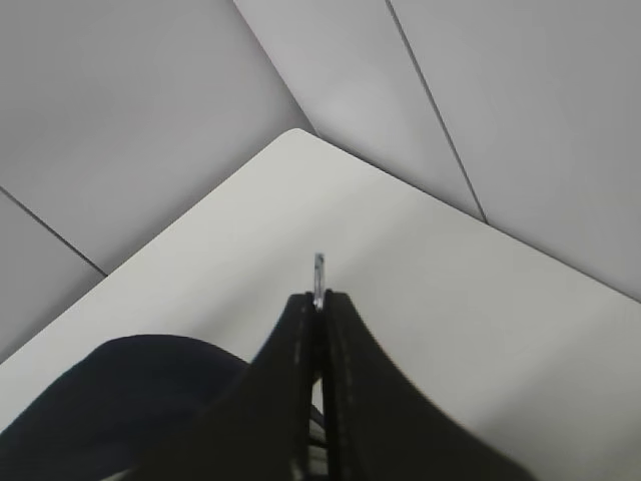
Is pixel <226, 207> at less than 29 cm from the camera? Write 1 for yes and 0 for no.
0
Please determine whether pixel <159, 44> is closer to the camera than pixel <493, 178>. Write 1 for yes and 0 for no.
0
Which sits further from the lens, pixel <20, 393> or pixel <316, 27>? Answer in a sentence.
Depth comparison of pixel <316, 27> and pixel <20, 393>: the farther is pixel <20, 393>.
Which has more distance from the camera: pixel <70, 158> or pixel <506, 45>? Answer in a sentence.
Checking pixel <506, 45> against pixel <70, 158>, the farther from the camera turns out to be pixel <70, 158>.
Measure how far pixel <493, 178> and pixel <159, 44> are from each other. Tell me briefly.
Pixel <493, 178> and pixel <159, 44> sit about 47.9 cm from each other.
